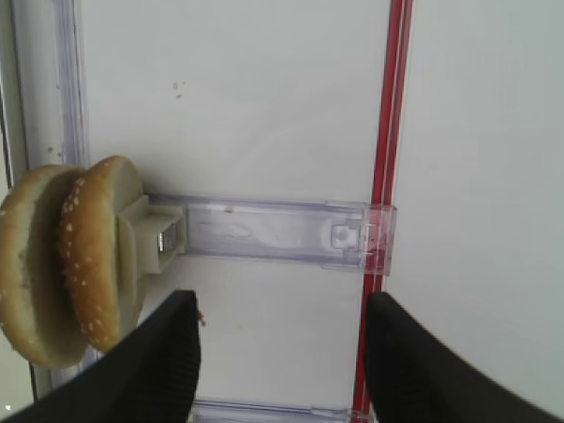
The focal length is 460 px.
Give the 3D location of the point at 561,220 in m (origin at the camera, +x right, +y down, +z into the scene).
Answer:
(0.143, 0.004, 0.237)

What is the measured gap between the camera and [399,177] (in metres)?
0.236

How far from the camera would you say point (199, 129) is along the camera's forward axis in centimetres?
23.7

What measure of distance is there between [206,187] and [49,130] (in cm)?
8.8

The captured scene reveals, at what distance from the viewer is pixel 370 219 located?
243 mm

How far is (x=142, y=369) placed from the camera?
0.269ft

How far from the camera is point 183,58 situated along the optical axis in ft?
0.748

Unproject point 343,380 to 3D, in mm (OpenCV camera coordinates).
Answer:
(36, 99, 272)

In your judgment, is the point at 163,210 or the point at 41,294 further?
the point at 163,210

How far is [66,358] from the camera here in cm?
19.7

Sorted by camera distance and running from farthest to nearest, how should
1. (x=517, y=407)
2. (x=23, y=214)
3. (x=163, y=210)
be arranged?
(x=163, y=210)
(x=23, y=214)
(x=517, y=407)

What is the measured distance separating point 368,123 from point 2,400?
28.0 cm

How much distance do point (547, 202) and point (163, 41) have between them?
0.210m

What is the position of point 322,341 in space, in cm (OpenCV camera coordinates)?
(2.3, 7.5, 26.6)

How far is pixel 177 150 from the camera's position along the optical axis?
24.1 centimetres

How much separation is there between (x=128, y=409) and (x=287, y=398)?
0.223m

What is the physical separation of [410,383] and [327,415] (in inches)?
8.45

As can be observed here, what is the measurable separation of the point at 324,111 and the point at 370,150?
0.101 feet

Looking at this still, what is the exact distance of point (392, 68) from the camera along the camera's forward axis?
0.222 metres

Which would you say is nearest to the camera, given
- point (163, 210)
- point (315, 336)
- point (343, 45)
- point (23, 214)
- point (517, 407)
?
point (517, 407)

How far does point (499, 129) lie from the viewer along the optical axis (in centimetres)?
22.6

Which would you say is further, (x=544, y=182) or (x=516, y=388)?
(x=516, y=388)

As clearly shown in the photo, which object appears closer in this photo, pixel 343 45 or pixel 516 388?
pixel 343 45
